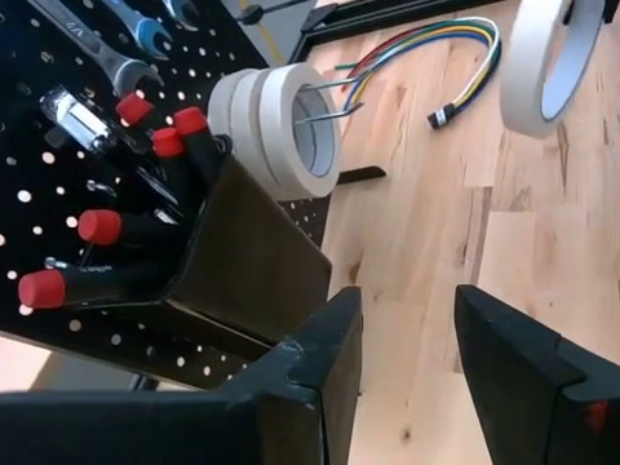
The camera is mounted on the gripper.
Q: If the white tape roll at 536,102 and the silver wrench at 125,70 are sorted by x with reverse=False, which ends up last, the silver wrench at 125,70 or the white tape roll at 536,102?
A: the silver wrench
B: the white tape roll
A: B
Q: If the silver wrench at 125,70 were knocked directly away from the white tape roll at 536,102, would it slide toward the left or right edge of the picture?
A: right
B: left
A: B
